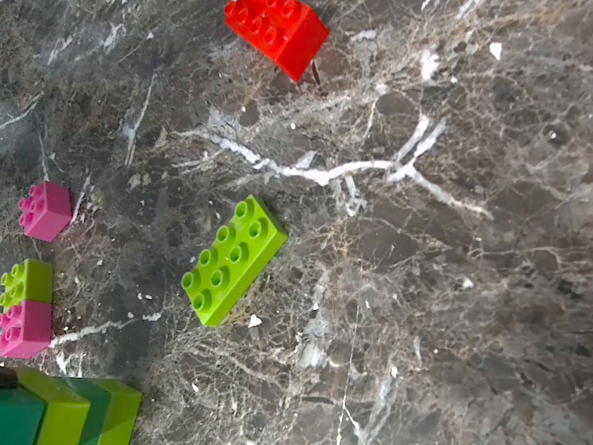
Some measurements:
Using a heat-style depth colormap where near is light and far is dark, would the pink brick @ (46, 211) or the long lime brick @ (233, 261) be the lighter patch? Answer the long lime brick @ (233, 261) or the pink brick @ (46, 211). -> the long lime brick
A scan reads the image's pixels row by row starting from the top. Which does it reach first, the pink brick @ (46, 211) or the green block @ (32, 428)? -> the pink brick
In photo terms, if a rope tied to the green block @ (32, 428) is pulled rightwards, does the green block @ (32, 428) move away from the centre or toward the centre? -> toward the centre
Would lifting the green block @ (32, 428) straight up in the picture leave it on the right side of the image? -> no
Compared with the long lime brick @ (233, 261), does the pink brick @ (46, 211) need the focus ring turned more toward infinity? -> yes
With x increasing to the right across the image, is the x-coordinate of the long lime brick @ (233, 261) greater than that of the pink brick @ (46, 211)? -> yes
